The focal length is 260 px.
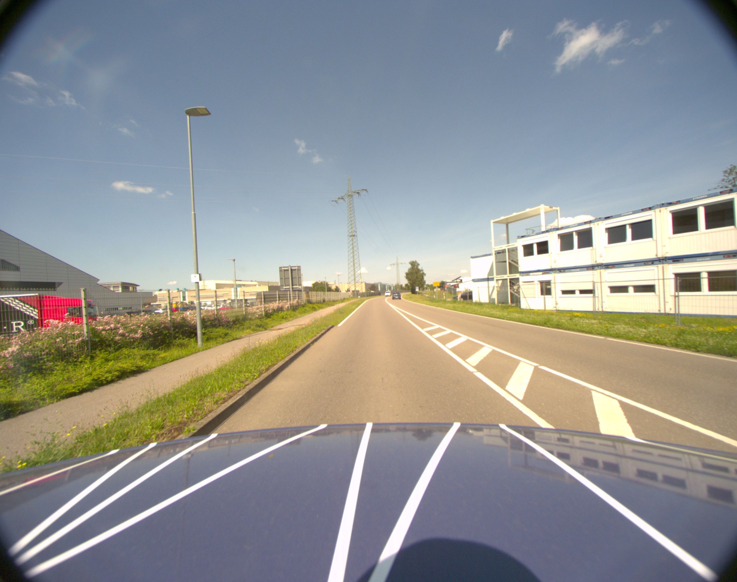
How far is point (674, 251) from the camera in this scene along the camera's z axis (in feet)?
41.4

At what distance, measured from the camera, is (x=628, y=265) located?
46.2 ft

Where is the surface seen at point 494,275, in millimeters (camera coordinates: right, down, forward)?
(12287, -1800, 25427)

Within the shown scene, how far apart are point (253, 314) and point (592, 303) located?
805 inches

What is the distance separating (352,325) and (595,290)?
14570 millimetres

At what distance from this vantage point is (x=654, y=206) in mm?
13100

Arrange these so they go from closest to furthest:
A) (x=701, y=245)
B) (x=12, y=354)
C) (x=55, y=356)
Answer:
(x=12, y=354) < (x=55, y=356) < (x=701, y=245)

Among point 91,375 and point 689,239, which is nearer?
point 91,375

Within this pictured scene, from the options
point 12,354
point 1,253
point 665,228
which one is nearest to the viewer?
point 12,354

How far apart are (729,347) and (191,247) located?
559 inches

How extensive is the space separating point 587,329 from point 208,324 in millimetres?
14184

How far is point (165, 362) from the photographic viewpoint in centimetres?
715

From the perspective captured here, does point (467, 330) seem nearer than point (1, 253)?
Yes

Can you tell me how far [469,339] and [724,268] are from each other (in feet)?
42.1

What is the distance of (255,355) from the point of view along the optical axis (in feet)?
20.3

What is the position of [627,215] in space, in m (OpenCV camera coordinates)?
(13.92, -4.24, 13.98)

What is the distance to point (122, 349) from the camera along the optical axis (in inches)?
271

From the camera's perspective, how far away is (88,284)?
6083 cm

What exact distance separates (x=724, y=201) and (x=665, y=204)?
1813 millimetres

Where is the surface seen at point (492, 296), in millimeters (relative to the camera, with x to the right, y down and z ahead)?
(13617, 314, 28644)

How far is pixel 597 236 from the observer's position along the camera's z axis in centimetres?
1518

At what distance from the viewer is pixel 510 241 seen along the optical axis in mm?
26398
